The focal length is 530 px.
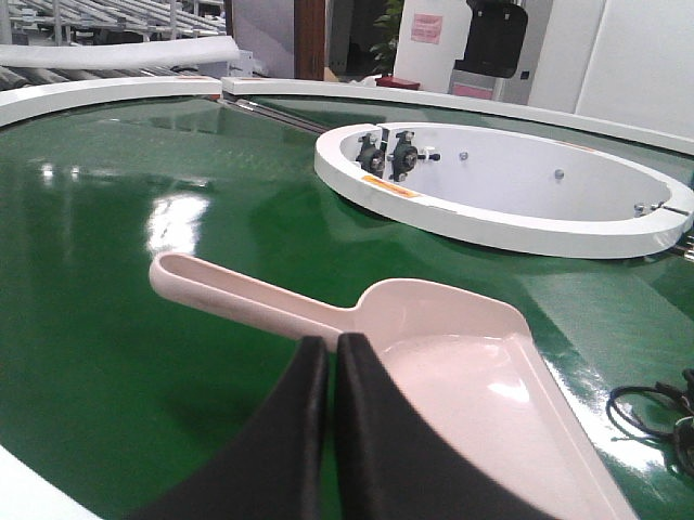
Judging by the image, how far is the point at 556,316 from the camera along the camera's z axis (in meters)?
0.49

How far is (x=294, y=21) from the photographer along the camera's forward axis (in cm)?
189.6

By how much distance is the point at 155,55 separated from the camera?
5.462 ft

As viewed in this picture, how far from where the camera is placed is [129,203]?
62.9cm

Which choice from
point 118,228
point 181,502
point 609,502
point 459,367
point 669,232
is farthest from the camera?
point 669,232

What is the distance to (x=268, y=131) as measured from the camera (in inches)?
41.41

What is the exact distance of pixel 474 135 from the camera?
1.14 m

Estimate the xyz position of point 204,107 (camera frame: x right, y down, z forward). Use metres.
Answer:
(-0.284, -0.287, 1.204)

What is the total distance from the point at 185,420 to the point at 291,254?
0.25m

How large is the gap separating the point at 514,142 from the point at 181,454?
1.01 m

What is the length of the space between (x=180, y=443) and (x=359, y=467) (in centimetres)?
25.9

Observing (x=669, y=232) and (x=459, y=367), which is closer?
(x=459, y=367)

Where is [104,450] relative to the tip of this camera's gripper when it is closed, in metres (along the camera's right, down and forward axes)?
(-0.124, 0.087, 0.176)

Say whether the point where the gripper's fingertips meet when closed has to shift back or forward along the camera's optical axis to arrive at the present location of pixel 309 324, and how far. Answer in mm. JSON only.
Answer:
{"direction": "forward", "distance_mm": 184}

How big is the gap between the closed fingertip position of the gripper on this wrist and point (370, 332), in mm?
254

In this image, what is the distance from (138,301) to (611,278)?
48.4 cm

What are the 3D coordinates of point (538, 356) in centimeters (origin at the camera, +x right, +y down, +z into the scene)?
(16.2, 9.5, 42.1)

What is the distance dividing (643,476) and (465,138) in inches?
35.16

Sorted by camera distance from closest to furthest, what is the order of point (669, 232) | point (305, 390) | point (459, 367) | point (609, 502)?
point (305, 390) < point (609, 502) < point (459, 367) < point (669, 232)

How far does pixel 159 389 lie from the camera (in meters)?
0.35

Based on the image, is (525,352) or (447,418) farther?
(525,352)

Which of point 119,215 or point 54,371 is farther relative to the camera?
point 119,215

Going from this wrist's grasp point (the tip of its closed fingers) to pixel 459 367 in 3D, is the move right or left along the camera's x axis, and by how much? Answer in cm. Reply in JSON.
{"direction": "right", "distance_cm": 9.4}

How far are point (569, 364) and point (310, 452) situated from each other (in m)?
0.41

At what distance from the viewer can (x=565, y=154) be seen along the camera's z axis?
1083 mm

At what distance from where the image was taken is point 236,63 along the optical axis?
5.988 feet

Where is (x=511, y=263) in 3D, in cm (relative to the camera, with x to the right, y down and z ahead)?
(19.9, 3.1, 59.5)
